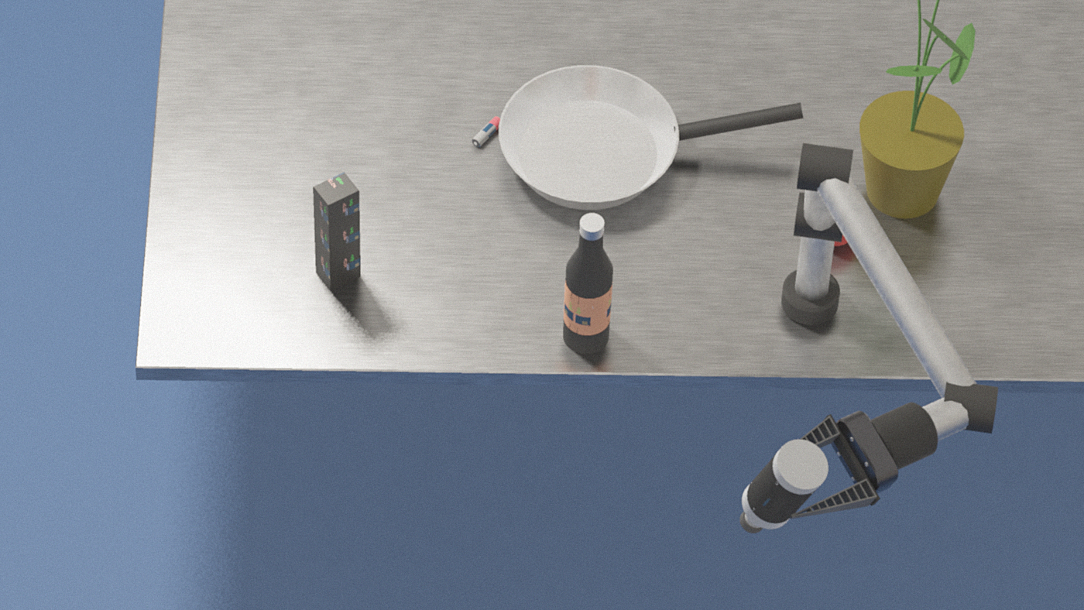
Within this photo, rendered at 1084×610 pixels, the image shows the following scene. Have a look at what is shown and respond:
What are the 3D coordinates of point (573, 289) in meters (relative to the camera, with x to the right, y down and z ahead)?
(0.040, -0.019, 5.034)

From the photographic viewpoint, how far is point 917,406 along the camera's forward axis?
15.290 feet

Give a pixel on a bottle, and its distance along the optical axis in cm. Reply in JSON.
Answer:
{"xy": [588, 290], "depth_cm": 502.3}

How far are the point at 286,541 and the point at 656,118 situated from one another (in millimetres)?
944

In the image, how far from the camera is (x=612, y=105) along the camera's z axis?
5.383m

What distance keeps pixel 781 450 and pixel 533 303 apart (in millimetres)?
738

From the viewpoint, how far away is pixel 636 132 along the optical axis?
210.81 inches

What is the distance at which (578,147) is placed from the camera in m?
5.336

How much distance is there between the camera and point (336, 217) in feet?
16.634

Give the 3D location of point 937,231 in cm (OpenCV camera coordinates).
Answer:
(52.2, -9.8, 526.8)

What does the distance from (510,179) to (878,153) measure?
49.5 centimetres

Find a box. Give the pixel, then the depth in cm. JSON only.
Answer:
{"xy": [337, 231], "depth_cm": 509.2}

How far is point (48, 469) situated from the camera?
5.923m

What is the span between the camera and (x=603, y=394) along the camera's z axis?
6035mm

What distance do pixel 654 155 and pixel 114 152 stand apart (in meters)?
1.280

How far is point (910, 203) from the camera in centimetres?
524.4

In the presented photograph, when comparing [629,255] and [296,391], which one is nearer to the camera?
[629,255]

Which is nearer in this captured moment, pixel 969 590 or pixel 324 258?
pixel 324 258
